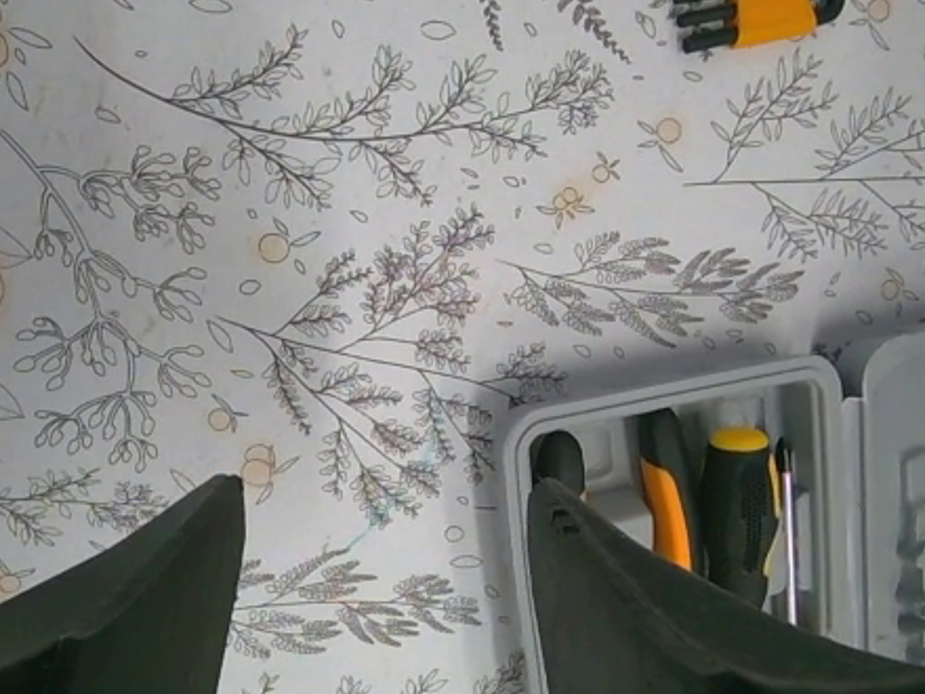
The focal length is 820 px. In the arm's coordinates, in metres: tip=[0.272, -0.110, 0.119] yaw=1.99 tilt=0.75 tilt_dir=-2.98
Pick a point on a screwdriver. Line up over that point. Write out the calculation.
Screwdriver: pixel (741, 484)
Spot straight below the gripper: (305, 396)
Offset right in the image ≈ 0.135 m
Offset up in the image ≈ -0.028 m
Image right, in the arm's axes = (cos(yaw), sin(yaw)) = (cos(1.99), sin(1.99)) = (-0.407, 0.913)
Image up, in the arm's axes = (-sin(yaw), cos(yaw)) = (-0.913, -0.407)
Move = offset right * image right + offset up * image up = 0.135 * (-0.407, 0.913) + (-0.028) * (-0.913, -0.407) = (-0.029, 0.135) m
Goal = tip + move = (0.272, -0.110) + (-0.029, 0.135) = (0.243, 0.025) m
Length of the move = sqrt((-0.029)^2 + 0.135^2) = 0.138 m
Lined up to begin with (within 0.02 m)? 0.138 >= 0.02, so no
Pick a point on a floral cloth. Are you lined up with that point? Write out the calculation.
Floral cloth: pixel (137, 186)
Spot straight below the gripper: (305, 396)
Offset right in the image ≈ -0.047 m
Offset up in the image ≈ 0.064 m
Image right, in the arm's axes = (cos(yaw), sin(yaw)) = (cos(1.99), sin(1.99)) = (-0.407, 0.913)
Image up, in the arm's axes = (-sin(yaw), cos(yaw)) = (-0.913, -0.407)
Move = offset right * image right + offset up * image up = -0.047 * (-0.407, 0.913) + 0.064 * (-0.913, -0.407) = (-0.039, -0.069) m
Goal = tip + move = (0.272, -0.110) + (-0.039, -0.069) = (0.233, -0.179) m
Length of the move = sqrt((-0.039)^2 + (-0.069)^2) = 0.079 m
Lined up (within 0.02 m)? 0.079 >= 0.02, so no
